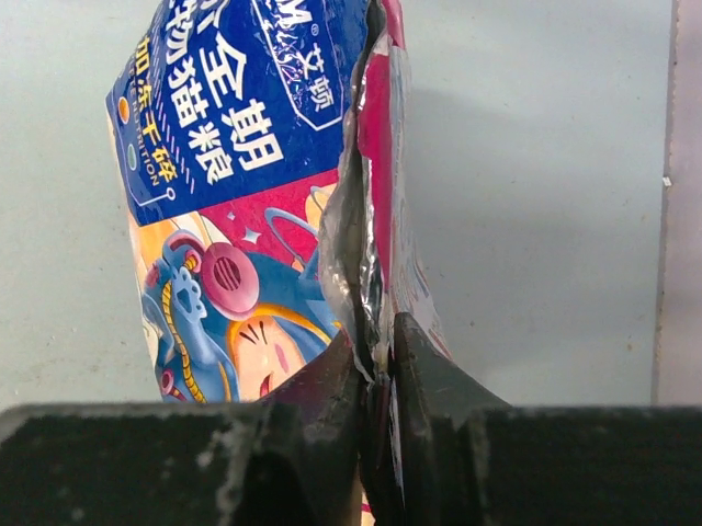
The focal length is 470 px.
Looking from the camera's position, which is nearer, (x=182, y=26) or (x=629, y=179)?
(x=182, y=26)

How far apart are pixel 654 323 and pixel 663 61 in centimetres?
30.3

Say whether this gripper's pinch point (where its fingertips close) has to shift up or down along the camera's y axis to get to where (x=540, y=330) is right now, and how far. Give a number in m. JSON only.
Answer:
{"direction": "down", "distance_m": 0.051}

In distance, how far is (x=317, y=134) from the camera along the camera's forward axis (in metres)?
0.137

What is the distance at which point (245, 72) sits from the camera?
0.143 metres

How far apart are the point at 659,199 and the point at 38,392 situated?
0.622m

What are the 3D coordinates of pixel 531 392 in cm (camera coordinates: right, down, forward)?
(18.4, 13.2, 46.8)

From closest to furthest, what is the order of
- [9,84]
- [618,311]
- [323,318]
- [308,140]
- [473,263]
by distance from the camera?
[308,140], [323,318], [9,84], [473,263], [618,311]

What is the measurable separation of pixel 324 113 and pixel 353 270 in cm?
4.8

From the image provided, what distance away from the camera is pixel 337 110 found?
0.428ft

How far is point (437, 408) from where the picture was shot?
74mm

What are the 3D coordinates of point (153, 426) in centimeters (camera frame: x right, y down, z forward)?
(-1.4, 1.2, 3.5)

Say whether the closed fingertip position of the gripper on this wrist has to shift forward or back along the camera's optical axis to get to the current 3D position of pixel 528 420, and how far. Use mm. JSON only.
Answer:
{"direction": "back", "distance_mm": 116}

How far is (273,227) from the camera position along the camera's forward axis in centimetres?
16.0

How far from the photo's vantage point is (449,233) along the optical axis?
43.4cm

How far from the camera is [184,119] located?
0.545ft

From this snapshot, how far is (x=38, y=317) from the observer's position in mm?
337

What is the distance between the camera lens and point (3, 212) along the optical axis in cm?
33.0

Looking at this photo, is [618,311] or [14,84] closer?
[14,84]

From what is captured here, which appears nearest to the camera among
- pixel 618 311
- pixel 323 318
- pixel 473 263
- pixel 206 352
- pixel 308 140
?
pixel 308 140

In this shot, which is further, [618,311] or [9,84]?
[618,311]

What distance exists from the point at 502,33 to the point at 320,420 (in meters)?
0.476

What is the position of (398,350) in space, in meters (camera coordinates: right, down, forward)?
(0.011, 0.020, 0.110)

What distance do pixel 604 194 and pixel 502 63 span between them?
0.181 meters

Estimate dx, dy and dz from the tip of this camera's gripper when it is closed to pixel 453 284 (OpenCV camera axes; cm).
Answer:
(8.7, 0.2, 28.7)

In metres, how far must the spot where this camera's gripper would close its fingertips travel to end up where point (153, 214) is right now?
0.111

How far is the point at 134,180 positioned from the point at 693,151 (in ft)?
1.907
